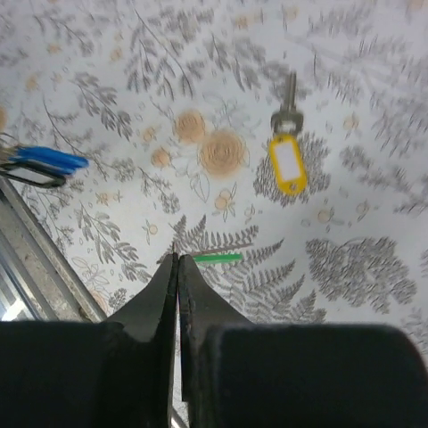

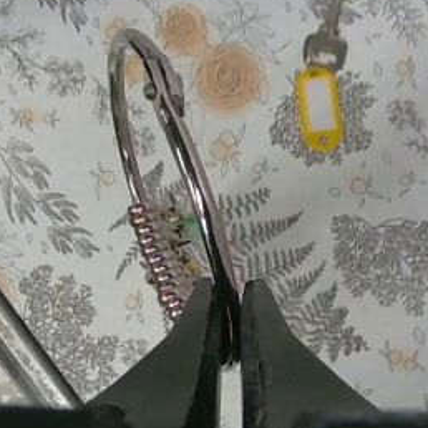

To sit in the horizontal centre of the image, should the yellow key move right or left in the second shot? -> left
